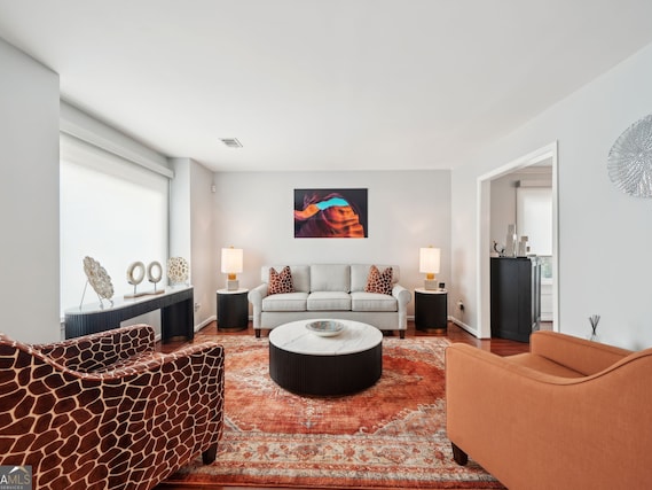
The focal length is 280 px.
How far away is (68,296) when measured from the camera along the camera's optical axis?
7.94ft

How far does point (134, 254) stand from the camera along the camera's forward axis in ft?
10.7

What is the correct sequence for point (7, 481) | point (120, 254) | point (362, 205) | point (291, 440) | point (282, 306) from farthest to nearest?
point (362, 205) → point (282, 306) → point (120, 254) → point (291, 440) → point (7, 481)

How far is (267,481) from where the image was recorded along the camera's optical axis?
4.70ft

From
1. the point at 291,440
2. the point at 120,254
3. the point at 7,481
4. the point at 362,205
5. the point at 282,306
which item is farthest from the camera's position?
the point at 362,205

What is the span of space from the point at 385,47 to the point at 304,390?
2453 millimetres

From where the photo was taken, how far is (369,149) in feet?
11.7

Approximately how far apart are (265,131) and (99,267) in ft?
6.58

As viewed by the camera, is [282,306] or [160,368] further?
[282,306]

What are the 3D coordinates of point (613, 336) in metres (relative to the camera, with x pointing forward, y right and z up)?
(1.91, 1.96, -0.63)

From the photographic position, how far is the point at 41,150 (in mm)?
1908

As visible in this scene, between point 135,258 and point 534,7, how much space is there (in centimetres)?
402

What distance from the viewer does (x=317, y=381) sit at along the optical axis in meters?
2.17

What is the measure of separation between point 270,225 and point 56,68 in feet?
9.77

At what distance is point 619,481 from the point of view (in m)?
0.89

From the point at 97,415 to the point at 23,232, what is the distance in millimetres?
1459

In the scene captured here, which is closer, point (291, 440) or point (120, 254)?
point (291, 440)

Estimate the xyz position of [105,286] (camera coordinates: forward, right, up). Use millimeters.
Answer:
(2425, -1915, -359)

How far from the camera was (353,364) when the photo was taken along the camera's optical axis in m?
2.21

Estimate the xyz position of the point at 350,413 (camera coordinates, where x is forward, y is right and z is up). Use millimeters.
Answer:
(1994, 171, -1203)

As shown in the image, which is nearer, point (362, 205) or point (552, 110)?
point (552, 110)

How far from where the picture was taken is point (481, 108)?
248 centimetres

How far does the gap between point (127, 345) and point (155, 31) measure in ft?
6.16
